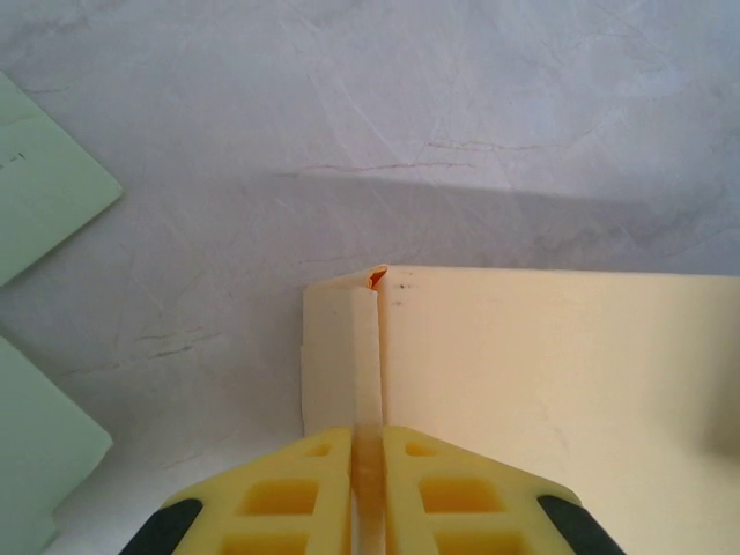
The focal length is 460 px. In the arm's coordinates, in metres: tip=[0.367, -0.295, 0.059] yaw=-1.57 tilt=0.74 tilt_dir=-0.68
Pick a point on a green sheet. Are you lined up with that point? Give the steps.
Green sheet: pixel (54, 187)
Spot straight below the gripper: (298, 418)
Error right in the image ≈ -0.059 m
Error up in the image ≈ 0.057 m
Image right, in the arm's axes = (cos(yaw), sin(yaw)) = (cos(-1.57), sin(-1.57)) = (0.001, -1.000)
Image up, in the arm's axes = (-sin(yaw), cos(yaw)) = (1.000, 0.001)
Move = error right × image right + error up × image up = -0.059 × (0.001, -1.000) + 0.057 × (1.000, 0.001) = (0.057, 0.059) m
Goal = tip + move = (0.367, -0.295) + (0.057, 0.059) = (0.424, -0.236) m
Distance to move = √(0.057² + 0.059²) = 0.082 m
Lined up (within 0.02 m)? 0.082 ≥ 0.02, so no
